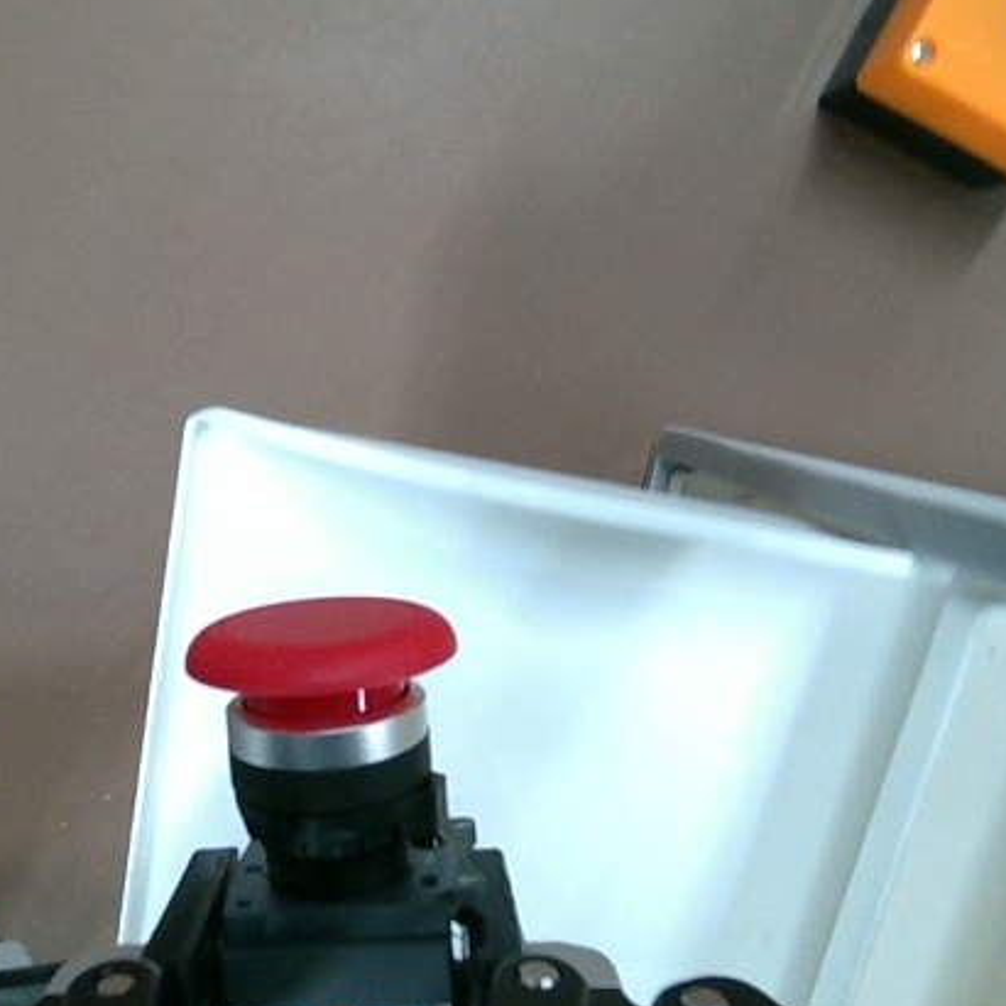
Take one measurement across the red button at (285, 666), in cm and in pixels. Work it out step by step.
Actual size ~ 3.8 cm
Edge pixels: (187, 671), (446, 658)
Size in pixels = sqrt((446 - 187)**2 + (671 - 658)**2) = 259 px
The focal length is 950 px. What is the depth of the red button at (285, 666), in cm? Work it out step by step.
Depth = focal length * actual size / size in pixels = 950 * 3.8 / 259 = 13.9 cm
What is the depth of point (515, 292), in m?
0.384
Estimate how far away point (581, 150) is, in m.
0.371
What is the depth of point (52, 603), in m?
0.415
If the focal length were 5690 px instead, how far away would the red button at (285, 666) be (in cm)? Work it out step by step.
Depth = focal length * actual size / size in pixels = 5690 * 3.8 / 259 = 83.5 cm
